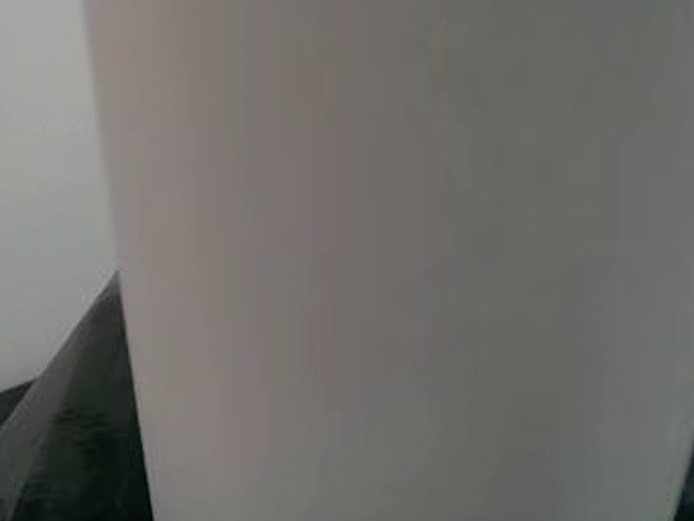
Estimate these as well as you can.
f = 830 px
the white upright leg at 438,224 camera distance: 5.3cm.
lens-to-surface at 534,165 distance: 5.2cm.
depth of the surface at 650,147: 5.4cm.
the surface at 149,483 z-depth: 6.0cm.
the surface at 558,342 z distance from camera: 5.8cm.
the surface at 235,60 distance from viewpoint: 5.1cm.
